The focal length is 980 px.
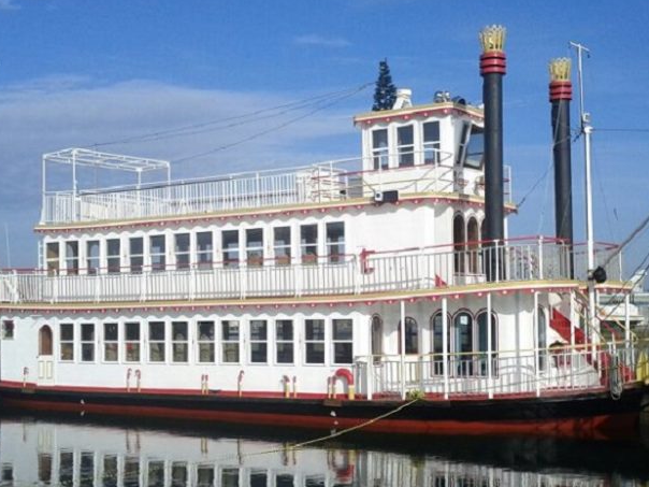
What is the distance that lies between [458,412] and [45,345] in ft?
49.6

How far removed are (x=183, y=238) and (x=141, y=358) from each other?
384cm

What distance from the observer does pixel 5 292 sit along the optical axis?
33.2 metres

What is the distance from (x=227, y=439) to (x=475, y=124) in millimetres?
10726

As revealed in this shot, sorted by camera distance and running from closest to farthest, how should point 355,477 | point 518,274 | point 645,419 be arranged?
point 355,477, point 518,274, point 645,419

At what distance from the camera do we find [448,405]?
915 inches

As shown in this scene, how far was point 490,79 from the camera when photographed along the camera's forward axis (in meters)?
25.1

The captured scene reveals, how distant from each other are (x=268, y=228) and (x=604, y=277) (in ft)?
31.6

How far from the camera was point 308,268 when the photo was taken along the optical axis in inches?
1047

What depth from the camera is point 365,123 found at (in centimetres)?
2722

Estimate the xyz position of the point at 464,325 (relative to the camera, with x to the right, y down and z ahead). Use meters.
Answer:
(3.54, 2.06, 24.61)

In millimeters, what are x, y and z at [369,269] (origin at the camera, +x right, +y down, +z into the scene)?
(1158, 670, 25413)

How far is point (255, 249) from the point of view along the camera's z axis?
28136 mm

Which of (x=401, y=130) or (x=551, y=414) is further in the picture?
(x=401, y=130)

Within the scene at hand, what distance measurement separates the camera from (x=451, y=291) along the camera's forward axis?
23.5 meters

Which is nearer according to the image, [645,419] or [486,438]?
[486,438]

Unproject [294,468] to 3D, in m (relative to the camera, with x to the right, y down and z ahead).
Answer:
(-0.64, 4.84, 21.00)

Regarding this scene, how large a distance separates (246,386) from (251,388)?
19 cm

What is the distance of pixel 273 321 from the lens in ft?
88.2

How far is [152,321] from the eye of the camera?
96.6ft

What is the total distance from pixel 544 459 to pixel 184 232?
1320 centimetres

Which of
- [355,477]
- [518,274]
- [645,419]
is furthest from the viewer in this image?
[645,419]
